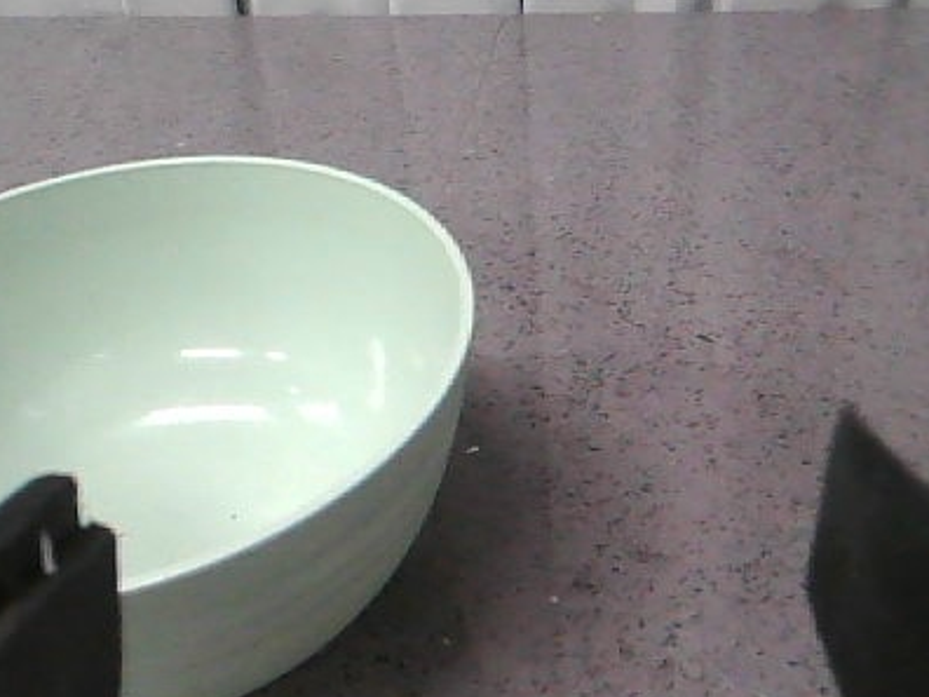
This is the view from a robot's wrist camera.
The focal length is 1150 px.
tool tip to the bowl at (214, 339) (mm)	307
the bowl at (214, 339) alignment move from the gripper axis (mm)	left 83, down 110
